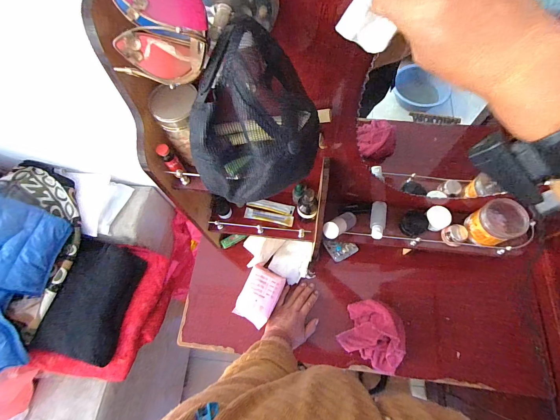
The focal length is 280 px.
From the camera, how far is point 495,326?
84.1 centimetres

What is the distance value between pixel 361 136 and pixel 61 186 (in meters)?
0.887

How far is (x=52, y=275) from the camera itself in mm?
712

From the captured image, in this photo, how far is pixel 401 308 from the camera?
3.524ft

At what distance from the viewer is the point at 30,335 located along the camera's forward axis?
2.202 ft

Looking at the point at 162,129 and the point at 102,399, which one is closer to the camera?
the point at 162,129

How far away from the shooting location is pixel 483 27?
8.16 inches

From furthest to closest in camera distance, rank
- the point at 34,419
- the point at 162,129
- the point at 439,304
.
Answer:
the point at 439,304 → the point at 34,419 → the point at 162,129

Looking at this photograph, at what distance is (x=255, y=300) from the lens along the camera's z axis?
27.36 inches

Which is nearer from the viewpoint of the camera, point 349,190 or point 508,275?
point 349,190

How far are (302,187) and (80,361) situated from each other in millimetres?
697

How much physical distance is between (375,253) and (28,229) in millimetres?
1055

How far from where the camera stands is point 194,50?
0.969ft

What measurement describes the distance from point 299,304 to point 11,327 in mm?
658

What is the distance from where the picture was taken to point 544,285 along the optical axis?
743mm

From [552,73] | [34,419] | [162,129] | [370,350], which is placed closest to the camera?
[552,73]

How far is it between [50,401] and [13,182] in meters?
0.587

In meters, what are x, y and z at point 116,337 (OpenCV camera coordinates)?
(-0.409, 0.319, 0.714)

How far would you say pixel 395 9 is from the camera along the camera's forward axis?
231 mm

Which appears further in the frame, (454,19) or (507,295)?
(507,295)

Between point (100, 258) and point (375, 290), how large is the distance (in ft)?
3.110

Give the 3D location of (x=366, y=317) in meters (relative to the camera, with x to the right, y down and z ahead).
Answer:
(0.210, 0.261, 0.694)

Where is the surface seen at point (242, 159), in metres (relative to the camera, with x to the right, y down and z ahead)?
(-0.037, -0.051, 0.287)
